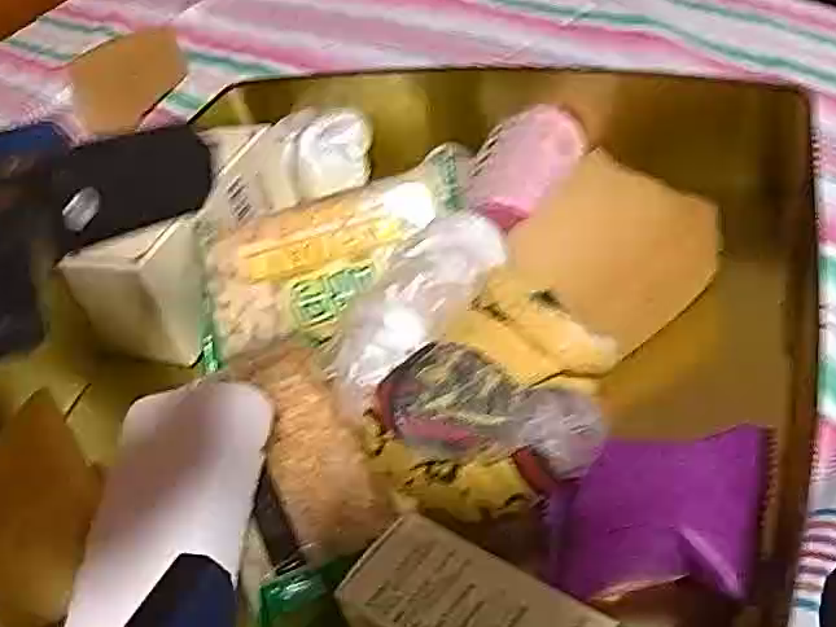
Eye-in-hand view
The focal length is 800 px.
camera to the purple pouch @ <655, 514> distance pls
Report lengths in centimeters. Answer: The purple pouch @ <655, 514> sits about 19.7 cm away.
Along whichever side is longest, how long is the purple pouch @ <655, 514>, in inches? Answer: That's around 2.3 in.
